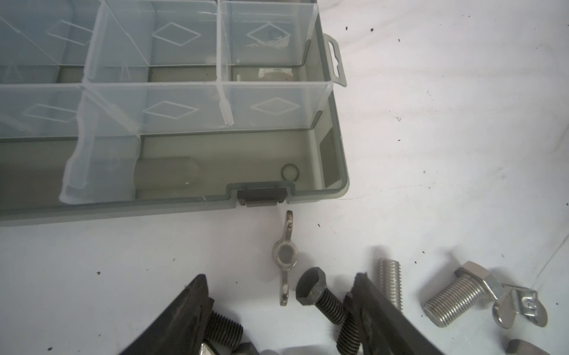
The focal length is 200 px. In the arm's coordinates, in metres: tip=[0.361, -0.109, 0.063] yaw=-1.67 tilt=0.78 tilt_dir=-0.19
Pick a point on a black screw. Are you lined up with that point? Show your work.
Black screw: at (313, 293)
Going straight down, the gripper lands at: (273, 271)
Offset right in the picture ≈ 0.024 m
Offset up in the picture ≈ -0.011 m
Picture right, in the arm's axes = (cos(yaw), sin(yaw)) = (cos(-1.67), sin(-1.67)) = (-0.099, -0.995)
Picture up, in the arm's axes = (-sin(yaw), cos(yaw)) = (0.995, -0.099)
Move = offset right · picture right + offset up · picture up = 0.024 · (-0.099, -0.995) + (-0.011) · (0.995, -0.099) = (-0.013, -0.023) m
Target = tip + move = (0.361, -0.109) + (-0.013, -0.023) = (0.348, -0.132) m
Distance to move = √((-0.013)² + (-0.023)²) = 0.026 m
Lined up (within 0.02 m)? 0.026 ≥ 0.02, so no
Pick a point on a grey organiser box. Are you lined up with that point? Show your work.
Grey organiser box: at (169, 105)
Going straight down, the gripper lands at: (273, 271)
Offset right in the picture ≈ -0.072 m
Offset up in the picture ≈ 0.100 m
Picture right, in the arm's axes = (cos(yaw), sin(yaw)) = (cos(-1.67), sin(-1.67)) = (-0.099, -0.995)
Picture up, in the arm's axes = (-sin(yaw), cos(yaw)) = (0.995, -0.099)
Move = offset right · picture right + offset up · picture up = -0.072 · (-0.099, -0.995) + 0.100 · (0.995, -0.099) = (0.107, 0.062) m
Target = tip + move = (0.361, -0.109) + (0.107, 0.062) = (0.468, -0.047) m
Distance to move = √(0.107² + 0.062²) = 0.124 m
Lined up (within 0.02 m)? 0.124 ≥ 0.02, so no
